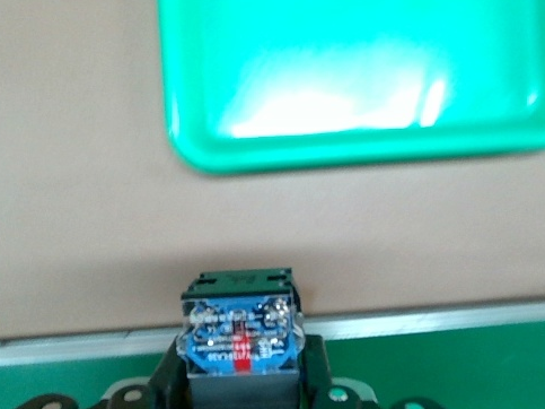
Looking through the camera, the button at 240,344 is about 0.129 m away.
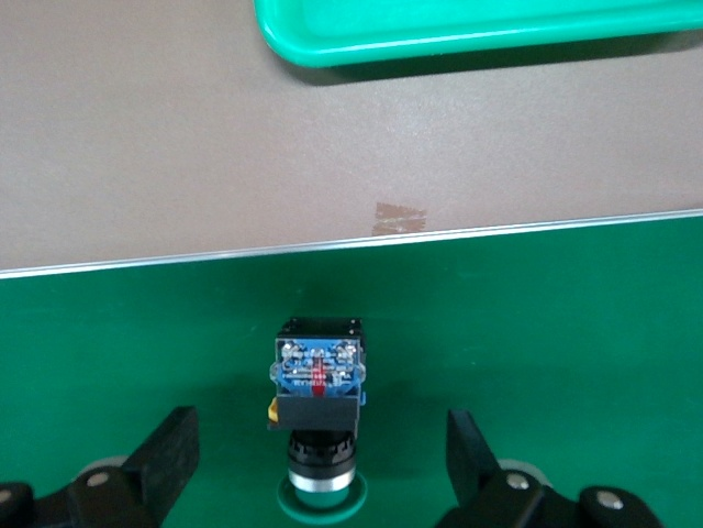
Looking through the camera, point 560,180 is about 0.241 m away.
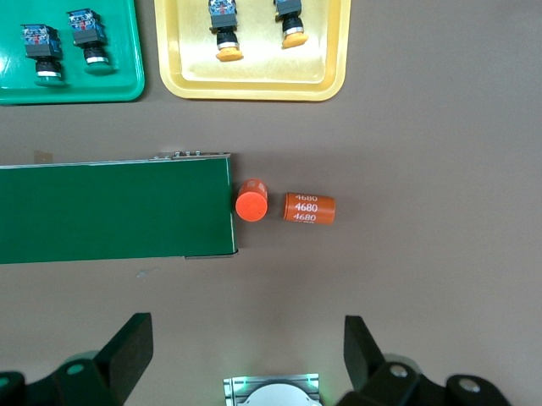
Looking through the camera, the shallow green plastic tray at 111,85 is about 0.493 m away.
